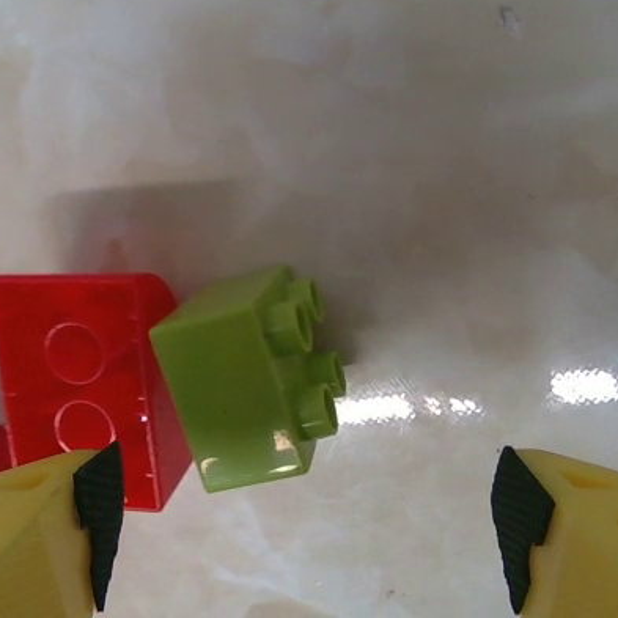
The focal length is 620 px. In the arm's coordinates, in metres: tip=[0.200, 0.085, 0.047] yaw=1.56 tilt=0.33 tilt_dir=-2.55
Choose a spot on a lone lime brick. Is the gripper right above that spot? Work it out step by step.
Lone lime brick: at (247, 375)
Spot straight below the gripper: (320, 437)
Offset right in the picture ≈ -0.011 m
Offset up in the picture ≈ 0.013 m
Picture right, in the arm's axes = (cos(yaw), sin(yaw)) = (cos(1.56), sin(1.56)) = (0.011, 1.000)
Picture up, in the arm's axes = (-sin(yaw), cos(yaw)) = (-1.000, 0.011)
Move = offset right × picture right + offset up × picture up = -0.011 × (0.011, 1.000) + 0.013 × (-1.000, 0.011) = (-0.013, -0.011) m
Target = tip + move = (0.200, 0.085) + (-0.013, -0.011) = (0.187, 0.074) m
Length of the move = √((-0.013)² + (-0.011)²) = 0.017 m
Lined up (within 0.02 m)? 0.017 < 0.02, so yes
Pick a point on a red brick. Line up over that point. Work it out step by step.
Red brick: at (74, 367)
Spot straight below the gripper: (320, 437)
Offset right in the picture ≈ -0.047 m
Offset up in the picture ≈ 0.009 m
Picture right, in the arm's axes = (cos(yaw), sin(yaw)) = (cos(1.56), sin(1.56)) = (0.011, 1.000)
Picture up, in the arm's axes = (-sin(yaw), cos(yaw)) = (-1.000, 0.011)
Move = offset right × picture right + offset up × picture up = -0.047 × (0.011, 1.000) + 0.009 × (-1.000, 0.011) = (-0.010, -0.047) m
Target = tip + move = (0.200, 0.085) + (-0.010, -0.047) = (0.190, 0.038) m
Length of the move = √((-0.010)² + (-0.047)²) = 0.048 m
Lined up to begin with (within 0.02 m)? 0.048 ≥ 0.02, so no
